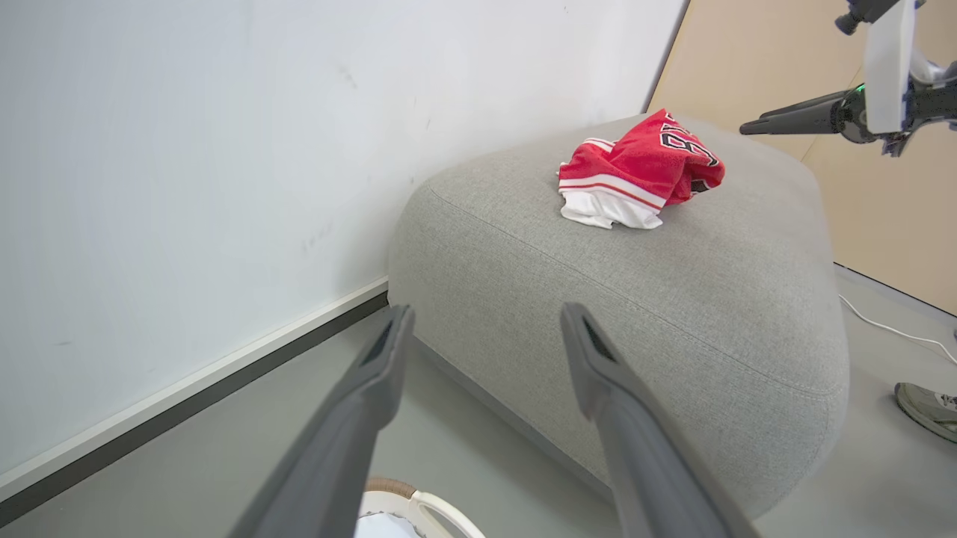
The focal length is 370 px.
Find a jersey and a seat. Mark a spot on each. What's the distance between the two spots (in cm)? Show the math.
Jersey: at (643, 168), depth ≈ 38.9 cm
Seat: at (673, 299), depth ≈ 36.1 cm
Offset across the image ≈ 14.1 cm
Depth offset = 38.9 - 36.1 = 2.8 cm
Straight-line distance = √(offset across the image² + depth offset²) = √(14.1² + 2.8²) = 14.4 cm
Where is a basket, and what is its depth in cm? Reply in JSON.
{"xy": [419, 507], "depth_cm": 35.1}
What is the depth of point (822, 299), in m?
0.394
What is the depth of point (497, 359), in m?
0.464
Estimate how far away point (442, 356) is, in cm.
54.0
